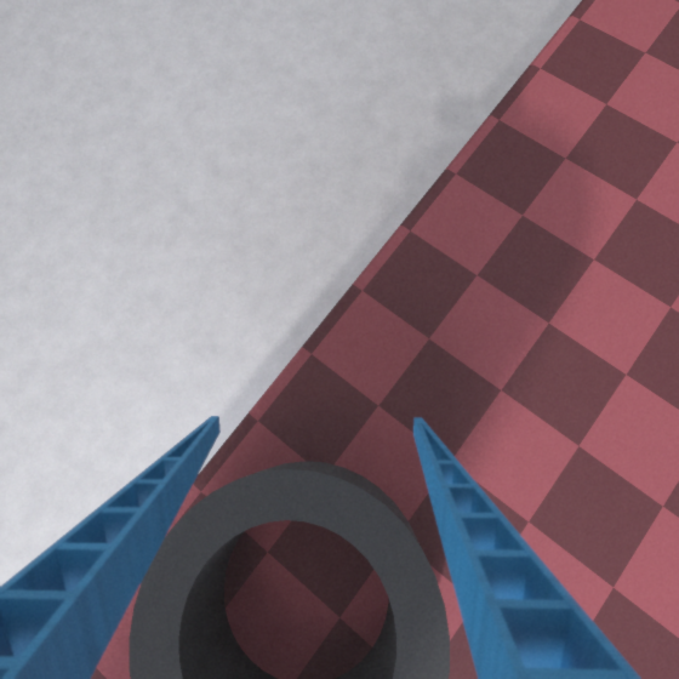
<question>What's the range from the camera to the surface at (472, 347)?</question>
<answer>around 21.1 cm</answer>
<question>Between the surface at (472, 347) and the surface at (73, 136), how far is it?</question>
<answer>around 165.2 cm</answer>
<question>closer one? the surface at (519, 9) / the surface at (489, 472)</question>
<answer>the surface at (489, 472)</answer>
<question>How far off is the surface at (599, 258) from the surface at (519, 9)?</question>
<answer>around 164.6 cm</answer>
